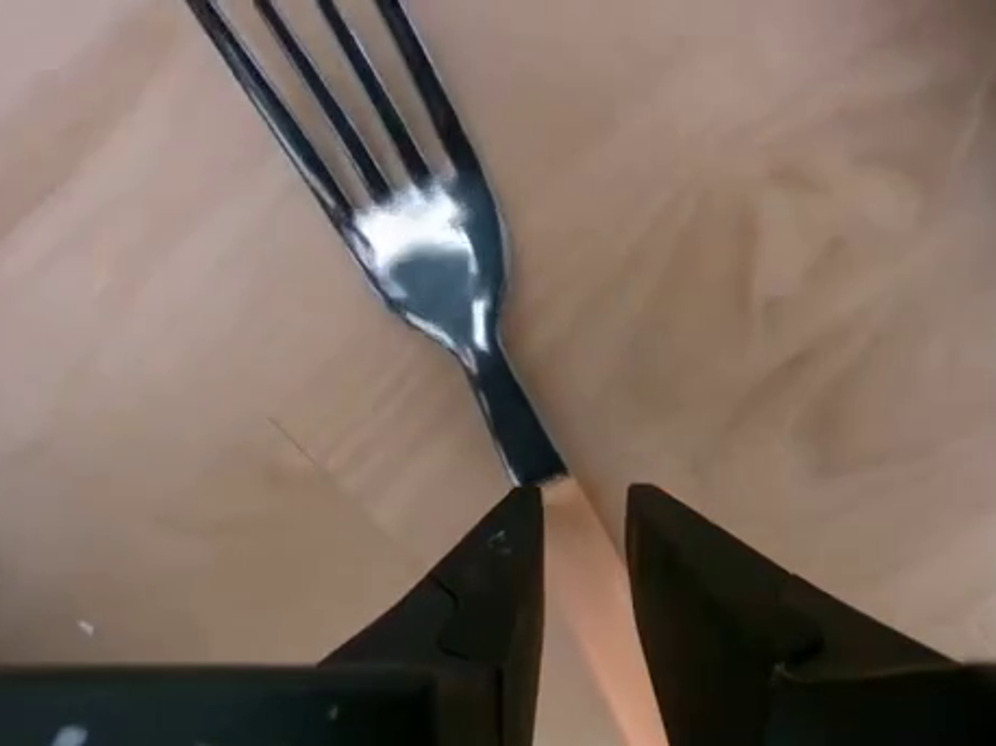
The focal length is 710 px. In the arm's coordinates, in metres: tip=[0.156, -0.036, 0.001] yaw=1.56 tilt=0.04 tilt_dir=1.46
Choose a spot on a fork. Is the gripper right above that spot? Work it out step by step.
Fork: at (431, 240)
Spot straight below the gripper: (566, 455)
Offset right in the image ≈ -0.023 m
Offset up in the image ≈ 0.040 m
Image right, in the arm's axes = (cos(yaw), sin(yaw)) = (cos(1.56), sin(1.56)) = (0.011, 1.000)
Image up, in the arm's axes = (-sin(yaw), cos(yaw)) = (-1.000, 0.011)
Move = offset right × image right + offset up × image up = -0.023 × (0.011, 1.000) + 0.040 × (-1.000, 0.011) = (-0.040, -0.023) m
Target = tip + move = (0.156, -0.036) + (-0.040, -0.023) = (0.116, -0.059) m
Length of the move = √((-0.040)² + (-0.023)²) = 0.046 m
Lined up (within 0.02 m)? 0.046 ≥ 0.02, so no
